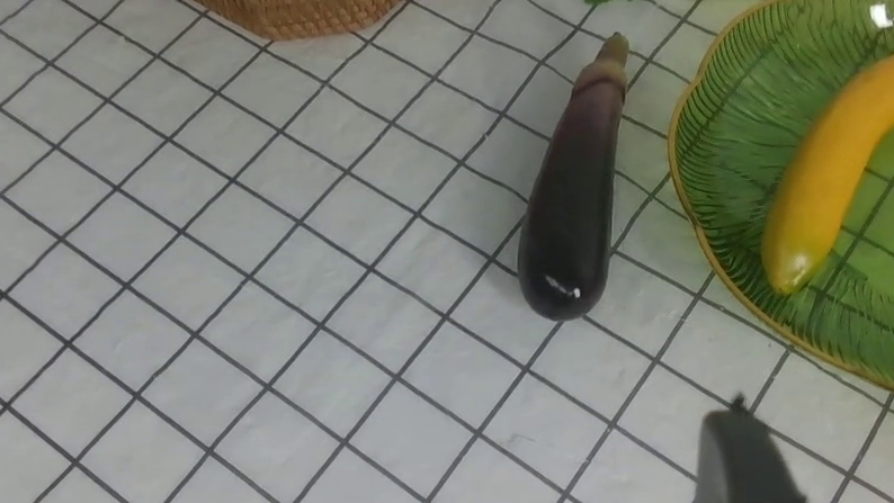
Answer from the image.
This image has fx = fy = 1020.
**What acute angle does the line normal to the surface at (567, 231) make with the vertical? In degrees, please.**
3°

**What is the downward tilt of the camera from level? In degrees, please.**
59°

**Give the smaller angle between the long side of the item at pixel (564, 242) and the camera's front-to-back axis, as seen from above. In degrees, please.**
14°

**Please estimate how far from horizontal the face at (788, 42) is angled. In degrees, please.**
50°

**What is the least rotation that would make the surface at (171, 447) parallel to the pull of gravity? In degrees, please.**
90°

